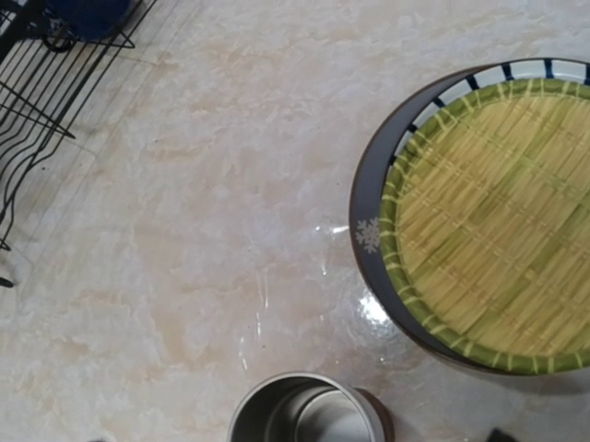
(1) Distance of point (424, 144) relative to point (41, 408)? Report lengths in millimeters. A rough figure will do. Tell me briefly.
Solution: ~395 mm
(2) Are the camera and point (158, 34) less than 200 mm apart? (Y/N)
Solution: N
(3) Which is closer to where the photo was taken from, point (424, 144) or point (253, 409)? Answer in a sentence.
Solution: That's point (253, 409).
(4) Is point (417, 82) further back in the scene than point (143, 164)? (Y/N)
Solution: N
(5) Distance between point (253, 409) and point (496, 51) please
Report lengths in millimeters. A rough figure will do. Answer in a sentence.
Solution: That's roughly 315 mm.
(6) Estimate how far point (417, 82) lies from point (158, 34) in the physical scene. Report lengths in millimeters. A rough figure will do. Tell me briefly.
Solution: About 314 mm, straight-line.
